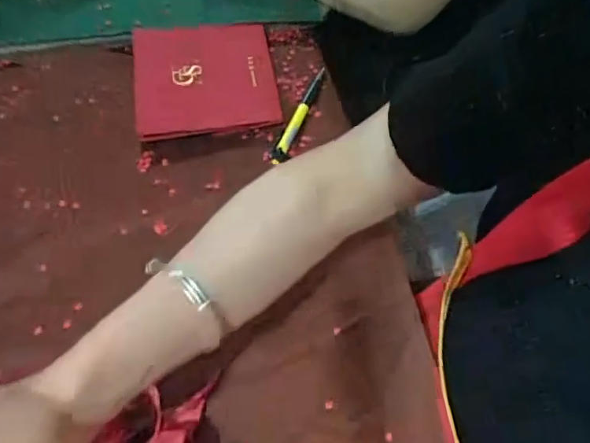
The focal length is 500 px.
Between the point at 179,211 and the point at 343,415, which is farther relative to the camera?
the point at 179,211

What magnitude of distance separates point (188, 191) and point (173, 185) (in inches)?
0.61

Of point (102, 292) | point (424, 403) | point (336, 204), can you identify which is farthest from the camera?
point (102, 292)

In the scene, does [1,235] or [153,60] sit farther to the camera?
[153,60]

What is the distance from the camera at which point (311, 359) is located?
15.40 inches

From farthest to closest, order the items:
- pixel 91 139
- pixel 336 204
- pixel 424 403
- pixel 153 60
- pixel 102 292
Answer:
1. pixel 153 60
2. pixel 91 139
3. pixel 102 292
4. pixel 424 403
5. pixel 336 204

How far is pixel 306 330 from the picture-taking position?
0.40 meters

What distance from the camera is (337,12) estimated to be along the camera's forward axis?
1.849 ft

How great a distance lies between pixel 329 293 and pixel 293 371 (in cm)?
6.4

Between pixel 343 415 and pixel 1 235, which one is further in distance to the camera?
pixel 1 235

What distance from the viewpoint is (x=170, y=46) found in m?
0.54

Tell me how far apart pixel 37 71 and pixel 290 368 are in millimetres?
395

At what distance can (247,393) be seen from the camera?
15.13 inches

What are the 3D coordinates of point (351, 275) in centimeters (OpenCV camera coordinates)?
(4.4, 4.2, 39.8)

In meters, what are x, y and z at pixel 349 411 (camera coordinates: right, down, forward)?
(0.039, 0.134, 0.371)

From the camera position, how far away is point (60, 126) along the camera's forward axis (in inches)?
19.17

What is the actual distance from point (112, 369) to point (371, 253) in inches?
8.23

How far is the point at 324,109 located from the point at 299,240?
9.26 inches

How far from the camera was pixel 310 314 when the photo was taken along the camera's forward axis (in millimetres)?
401

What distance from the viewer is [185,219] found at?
17.62 inches

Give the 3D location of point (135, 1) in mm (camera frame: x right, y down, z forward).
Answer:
(-192, -266, 584)

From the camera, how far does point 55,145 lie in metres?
0.48

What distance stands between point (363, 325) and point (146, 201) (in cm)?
21.7
